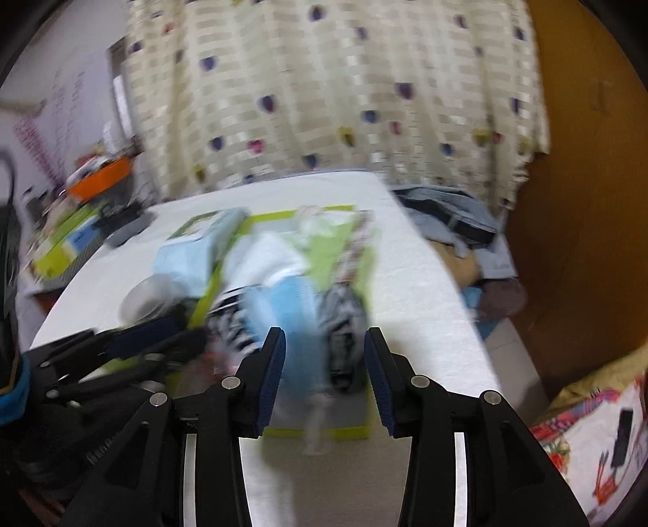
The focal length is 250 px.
the point at [474, 144] depth from viewpoint (cm): 65.4
nearer item, the point at [114, 241] vs the point at [258, 154]: point at [114, 241]
the point at [390, 214] → the point at [484, 236] length (cm): 32.8
nearer of the point at [268, 163] and the point at [484, 236]: point at [484, 236]
the point at [390, 214] depth (from camera) (cm): 37.0
